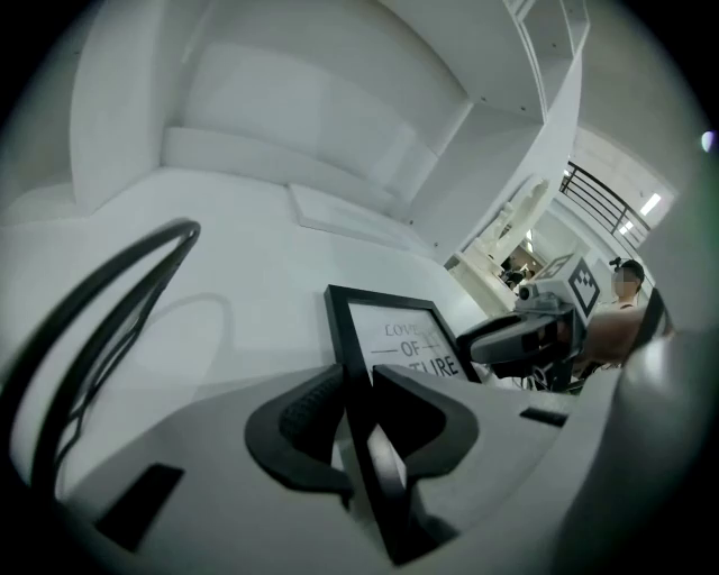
Question: Can you tell if the spot at pixel (x=419, y=176) is more than 35 inches away from the camera?
Answer: Nope

Question: Along the viewing direction, how far away is the spot at pixel (x=354, y=162)?
Answer: 15.4 inches

Question: Can you measure the spot at pixel (x=460, y=343) to the spot at pixel (x=400, y=355)?
Answer: 3.7 inches

Question: What's the depth to the spot at pixel (x=399, y=201)?
Answer: 20.6 inches

